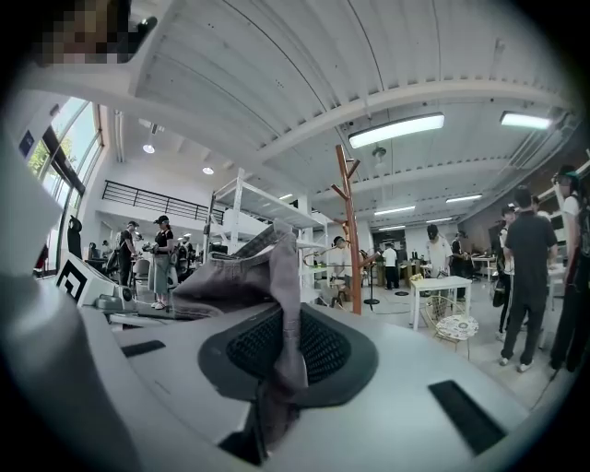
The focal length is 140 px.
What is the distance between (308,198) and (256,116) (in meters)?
2.079

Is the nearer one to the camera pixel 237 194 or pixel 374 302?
pixel 237 194

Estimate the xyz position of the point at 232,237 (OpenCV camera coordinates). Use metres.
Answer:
(-0.505, 0.021, 1.079)

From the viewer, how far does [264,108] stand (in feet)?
4.435

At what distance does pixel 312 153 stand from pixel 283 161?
1.800ft

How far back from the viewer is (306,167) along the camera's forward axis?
2.561 metres

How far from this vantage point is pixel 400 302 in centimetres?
275.5

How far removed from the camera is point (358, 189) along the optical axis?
9.868 feet

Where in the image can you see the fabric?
(287,277)

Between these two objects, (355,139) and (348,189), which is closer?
(348,189)

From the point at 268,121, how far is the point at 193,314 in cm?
217.6

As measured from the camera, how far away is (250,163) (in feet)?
6.908

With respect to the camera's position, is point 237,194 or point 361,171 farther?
point 361,171

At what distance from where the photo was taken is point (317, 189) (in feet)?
11.266

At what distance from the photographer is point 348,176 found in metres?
0.582

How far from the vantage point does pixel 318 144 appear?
196.8 cm

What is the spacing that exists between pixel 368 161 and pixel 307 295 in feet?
8.733

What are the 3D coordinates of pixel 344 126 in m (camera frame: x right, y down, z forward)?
(0.688, -1.506, 1.594)
